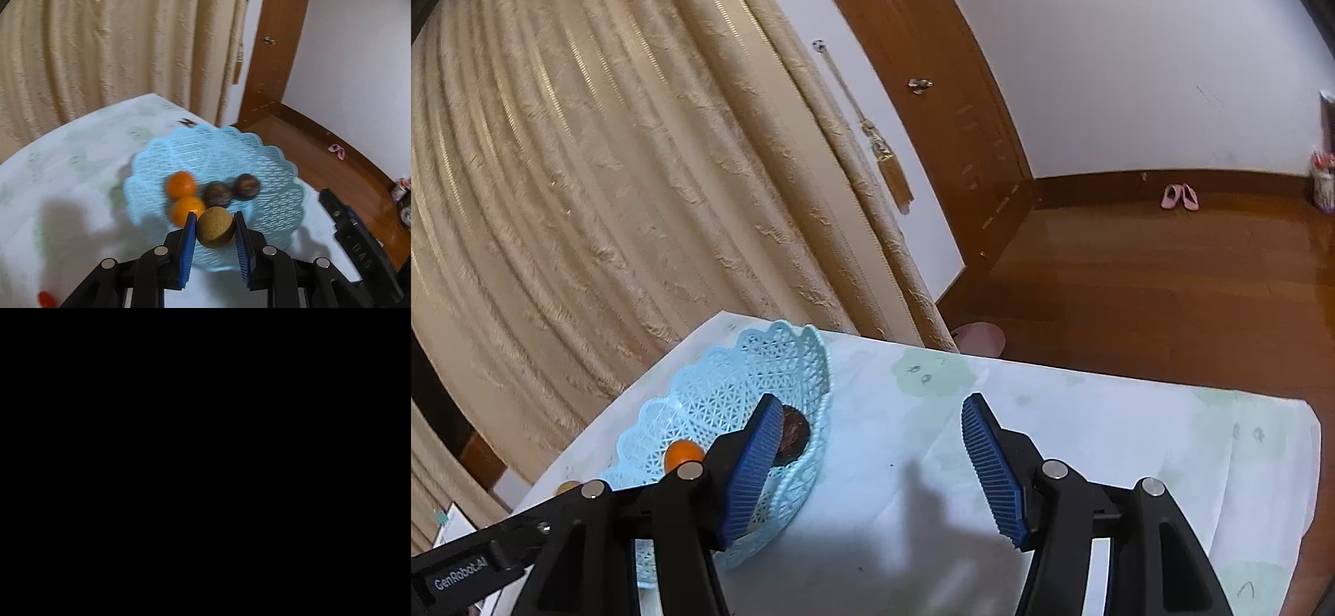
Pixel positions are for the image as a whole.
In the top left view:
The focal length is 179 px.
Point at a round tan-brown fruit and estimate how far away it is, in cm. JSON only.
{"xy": [215, 226], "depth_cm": 11.2}
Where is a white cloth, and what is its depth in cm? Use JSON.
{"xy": [72, 165], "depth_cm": 24.8}
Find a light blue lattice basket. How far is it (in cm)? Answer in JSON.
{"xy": [245, 154], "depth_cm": 28.0}
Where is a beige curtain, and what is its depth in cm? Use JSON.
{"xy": [100, 44], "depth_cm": 35.9}
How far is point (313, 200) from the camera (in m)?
0.269
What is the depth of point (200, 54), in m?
0.708
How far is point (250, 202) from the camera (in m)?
0.250
